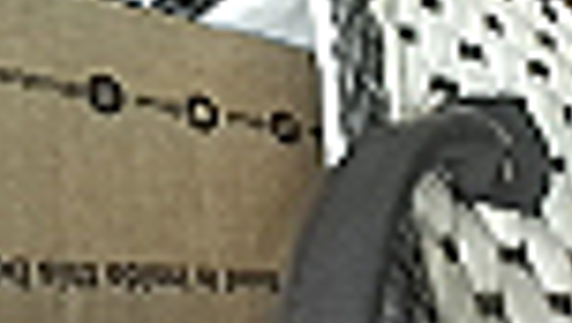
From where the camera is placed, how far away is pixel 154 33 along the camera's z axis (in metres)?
0.233

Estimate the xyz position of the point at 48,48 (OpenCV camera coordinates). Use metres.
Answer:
(-0.077, -0.037, 0.204)

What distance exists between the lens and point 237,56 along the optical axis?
0.259m

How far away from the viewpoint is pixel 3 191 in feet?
0.603

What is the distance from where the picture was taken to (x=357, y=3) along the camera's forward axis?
235 mm

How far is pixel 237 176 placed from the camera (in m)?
0.239

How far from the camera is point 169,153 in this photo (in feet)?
0.729

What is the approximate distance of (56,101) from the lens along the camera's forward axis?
0.655 feet

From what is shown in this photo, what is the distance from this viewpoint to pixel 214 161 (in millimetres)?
234

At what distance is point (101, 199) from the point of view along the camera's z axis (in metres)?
0.202
